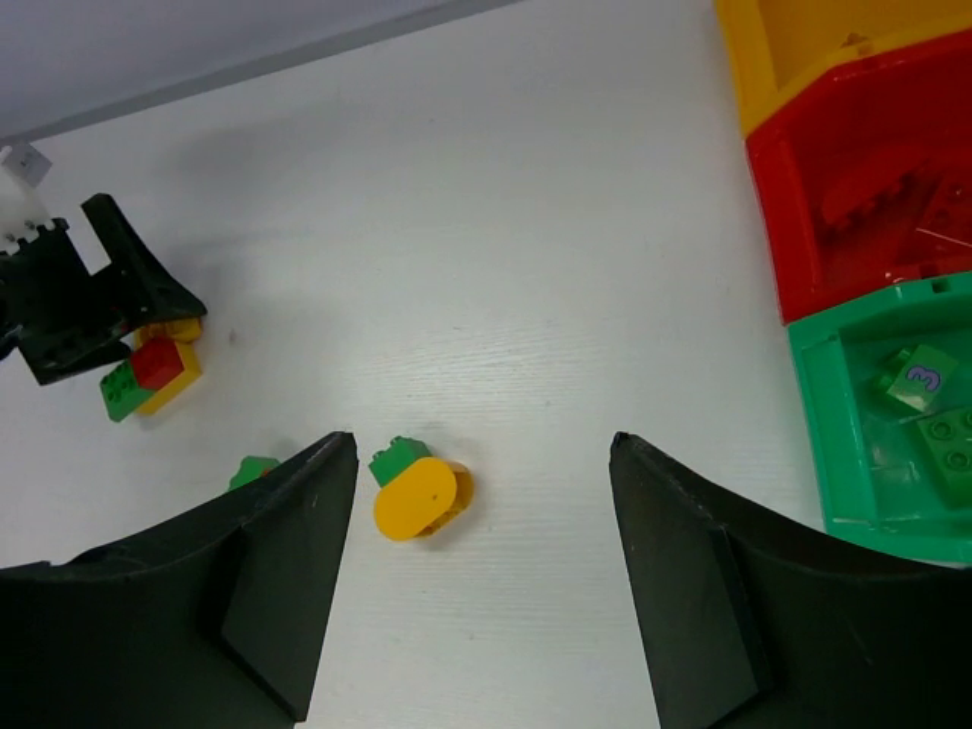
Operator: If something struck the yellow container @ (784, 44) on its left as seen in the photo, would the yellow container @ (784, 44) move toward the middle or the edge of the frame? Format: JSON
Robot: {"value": "the edge"}
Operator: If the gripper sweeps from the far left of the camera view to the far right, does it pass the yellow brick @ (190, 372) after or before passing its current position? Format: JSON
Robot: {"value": "before"}
